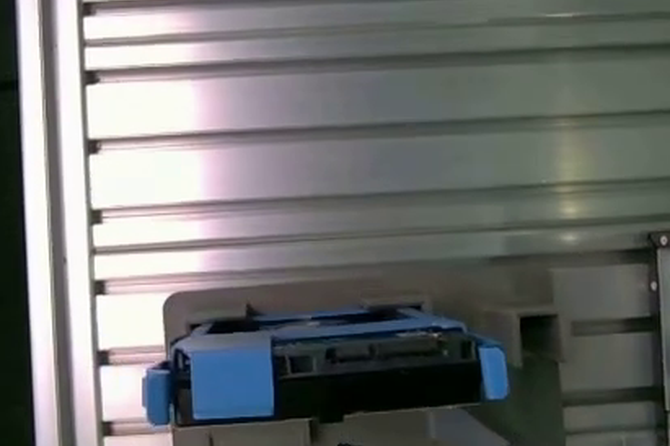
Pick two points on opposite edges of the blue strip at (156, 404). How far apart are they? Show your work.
Actual size: about 1.8 cm
Endpoints: (156, 367), (156, 425)
Size in pixels = 425 - 367 = 58 px
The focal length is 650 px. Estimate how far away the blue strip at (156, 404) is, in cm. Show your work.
Distance = focal length * actual size / size in pixels = 650 * 1.8 / 58 = 20.2 cm
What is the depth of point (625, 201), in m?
0.371
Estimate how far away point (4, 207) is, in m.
1.166
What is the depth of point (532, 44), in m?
0.373
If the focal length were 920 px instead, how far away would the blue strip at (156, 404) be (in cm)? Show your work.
Distance = focal length * actual size / size in pixels = 920 * 1.8 / 58 = 28.6 cm
